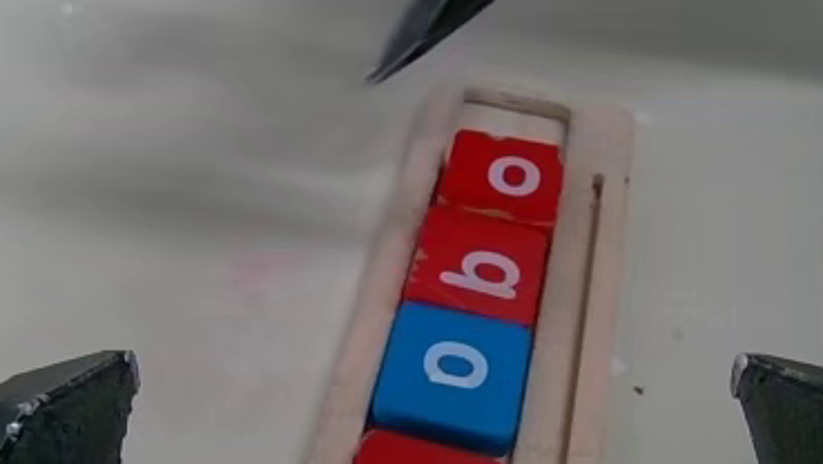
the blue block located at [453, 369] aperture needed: 3 cm.
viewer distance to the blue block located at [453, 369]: 18 cm.
